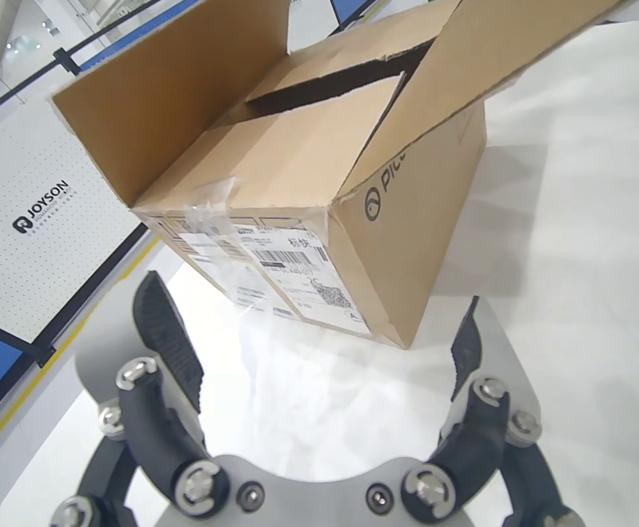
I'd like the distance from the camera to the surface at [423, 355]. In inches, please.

9.6 in

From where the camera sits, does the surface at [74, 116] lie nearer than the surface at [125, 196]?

yes

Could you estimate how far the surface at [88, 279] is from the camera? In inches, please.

80.6 in

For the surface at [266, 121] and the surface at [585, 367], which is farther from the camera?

the surface at [266, 121]

